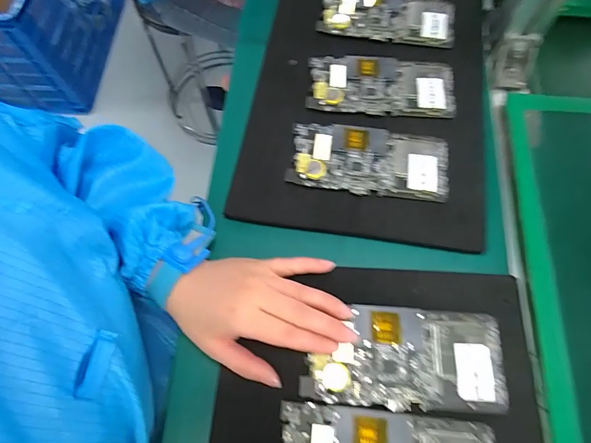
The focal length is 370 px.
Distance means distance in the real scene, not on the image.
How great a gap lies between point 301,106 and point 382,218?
149 mm

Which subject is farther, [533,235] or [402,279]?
[533,235]

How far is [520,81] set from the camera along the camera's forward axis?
0.41 metres

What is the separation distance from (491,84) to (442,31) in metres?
0.08

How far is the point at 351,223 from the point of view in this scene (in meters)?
0.36

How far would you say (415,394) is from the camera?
0.932 ft

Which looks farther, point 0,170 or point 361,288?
point 361,288

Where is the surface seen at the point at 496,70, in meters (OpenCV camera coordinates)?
(0.224, -0.168, 0.416)

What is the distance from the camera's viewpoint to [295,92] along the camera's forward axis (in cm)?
40.9

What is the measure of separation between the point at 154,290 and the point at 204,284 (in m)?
0.05

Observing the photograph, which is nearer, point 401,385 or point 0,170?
point 0,170

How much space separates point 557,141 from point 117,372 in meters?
0.44

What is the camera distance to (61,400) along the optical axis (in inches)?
8.33

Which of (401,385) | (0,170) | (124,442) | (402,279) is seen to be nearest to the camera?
(0,170)

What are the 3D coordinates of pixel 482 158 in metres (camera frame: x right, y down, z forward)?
(0.191, -0.064, 0.381)

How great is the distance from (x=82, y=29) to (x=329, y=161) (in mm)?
1457

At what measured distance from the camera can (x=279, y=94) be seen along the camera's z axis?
411 millimetres

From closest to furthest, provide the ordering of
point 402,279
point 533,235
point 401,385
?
1. point 401,385
2. point 402,279
3. point 533,235

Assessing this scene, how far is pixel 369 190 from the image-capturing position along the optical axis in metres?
0.36

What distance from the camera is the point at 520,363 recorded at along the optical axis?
0.30 metres

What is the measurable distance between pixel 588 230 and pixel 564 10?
0.870ft

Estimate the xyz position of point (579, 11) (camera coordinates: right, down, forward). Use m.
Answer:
(0.329, -0.243, 0.431)

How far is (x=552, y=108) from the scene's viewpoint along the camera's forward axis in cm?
39.0
